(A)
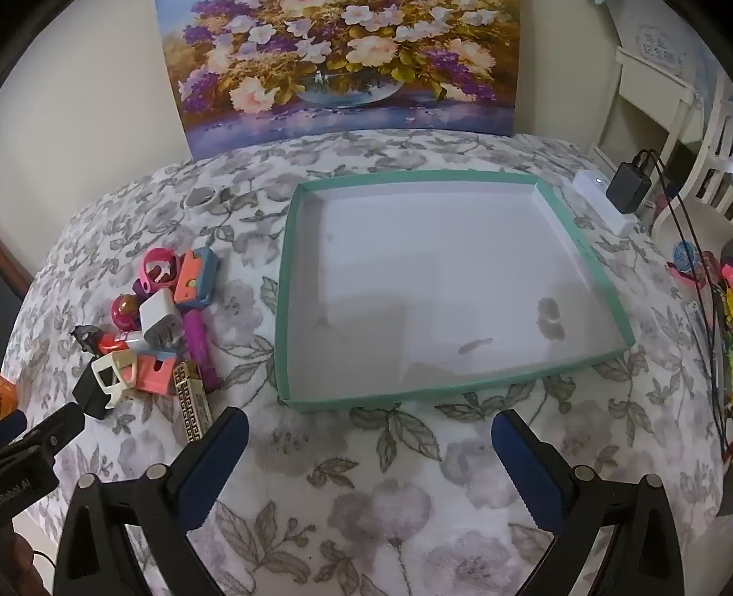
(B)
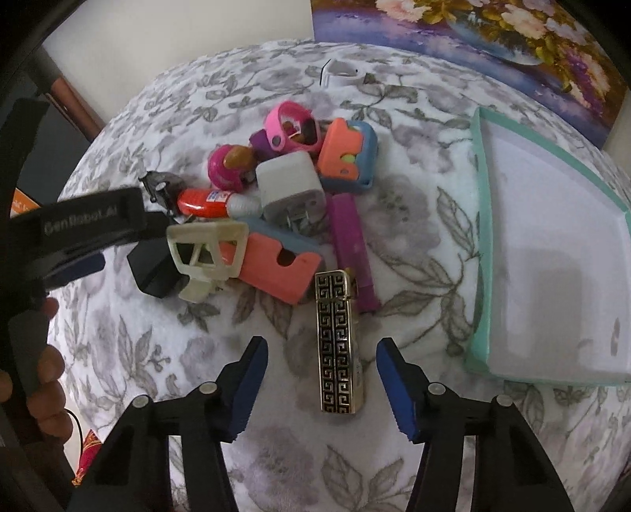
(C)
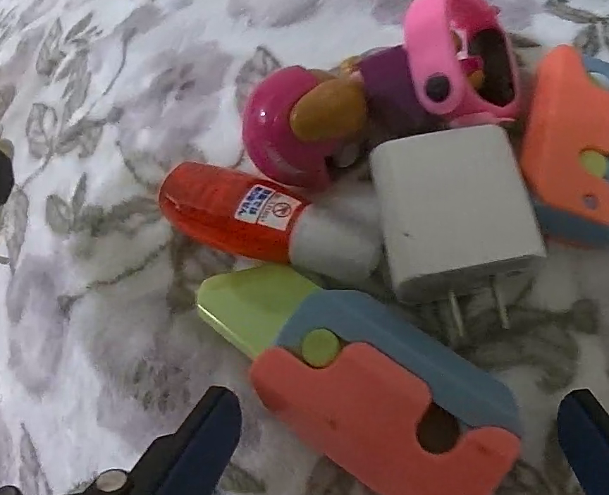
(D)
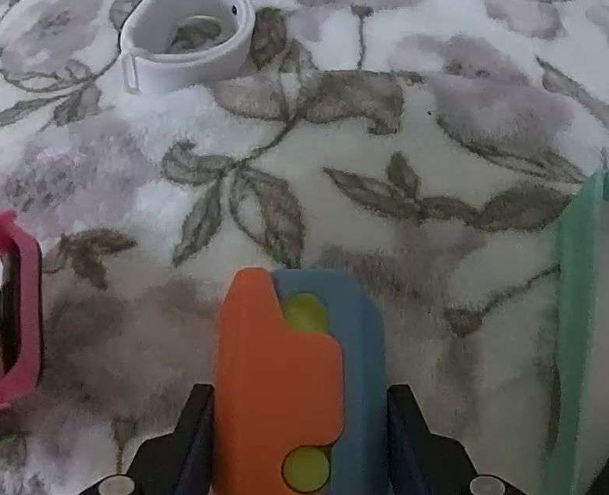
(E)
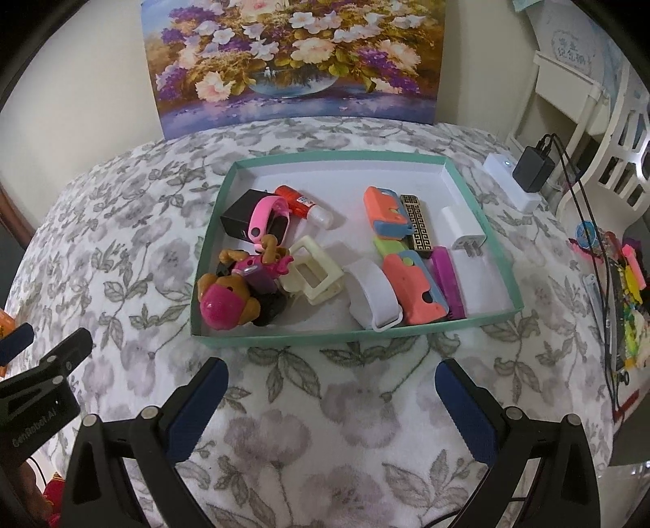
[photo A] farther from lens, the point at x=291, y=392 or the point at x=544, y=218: The point at x=544, y=218.
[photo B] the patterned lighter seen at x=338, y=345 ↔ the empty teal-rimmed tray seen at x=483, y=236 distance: 0.117 metres.
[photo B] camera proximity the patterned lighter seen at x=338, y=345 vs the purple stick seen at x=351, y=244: The patterned lighter.
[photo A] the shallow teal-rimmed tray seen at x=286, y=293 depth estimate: 0.227 metres.
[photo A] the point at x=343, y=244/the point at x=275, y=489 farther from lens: The point at x=343, y=244.
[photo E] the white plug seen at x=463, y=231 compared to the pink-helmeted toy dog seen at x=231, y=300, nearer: The pink-helmeted toy dog.
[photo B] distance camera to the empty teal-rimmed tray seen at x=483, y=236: 0.132 metres.
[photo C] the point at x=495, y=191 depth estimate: 0.105 metres.
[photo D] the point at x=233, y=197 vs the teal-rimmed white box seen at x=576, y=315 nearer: The teal-rimmed white box seen at x=576, y=315.
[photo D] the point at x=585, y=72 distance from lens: 0.180 metres.
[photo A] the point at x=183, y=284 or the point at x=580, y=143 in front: The point at x=183, y=284.
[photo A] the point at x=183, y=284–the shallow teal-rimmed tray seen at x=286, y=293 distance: 0.116 metres.
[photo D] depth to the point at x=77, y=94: 0.181 metres.
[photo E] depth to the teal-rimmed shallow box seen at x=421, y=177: 0.300 metres.
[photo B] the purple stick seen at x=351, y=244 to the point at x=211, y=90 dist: 0.342 metres.
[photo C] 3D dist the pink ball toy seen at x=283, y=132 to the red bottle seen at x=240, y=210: 0.026 metres.
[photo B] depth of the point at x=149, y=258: 0.147 metres.
